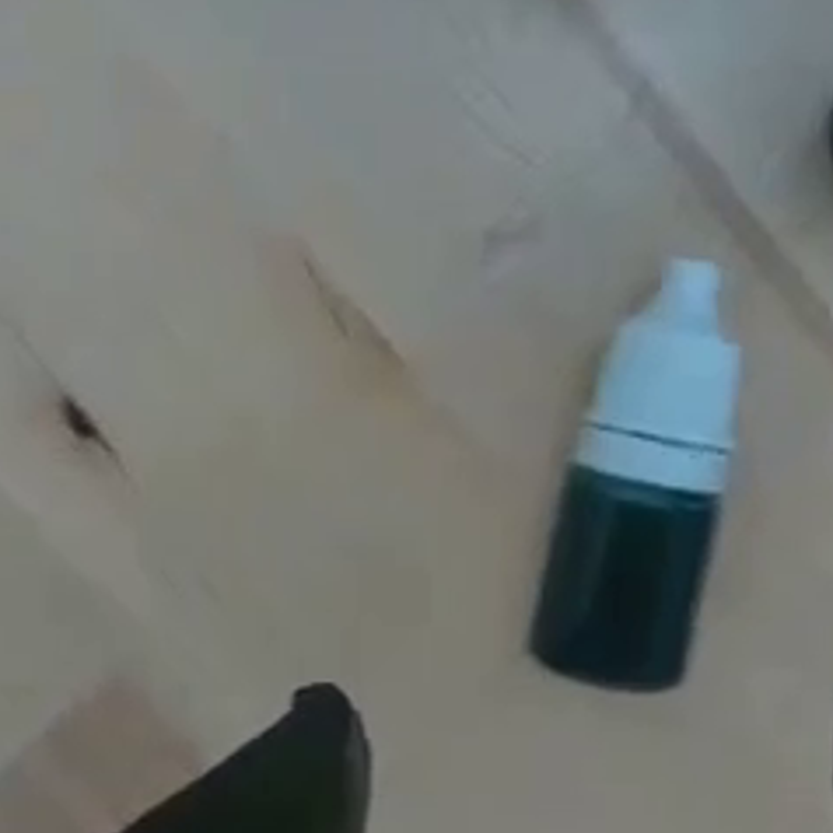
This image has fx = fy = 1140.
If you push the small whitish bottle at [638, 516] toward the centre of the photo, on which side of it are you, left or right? right
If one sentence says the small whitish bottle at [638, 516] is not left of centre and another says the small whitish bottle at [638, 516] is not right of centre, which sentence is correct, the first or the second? the first
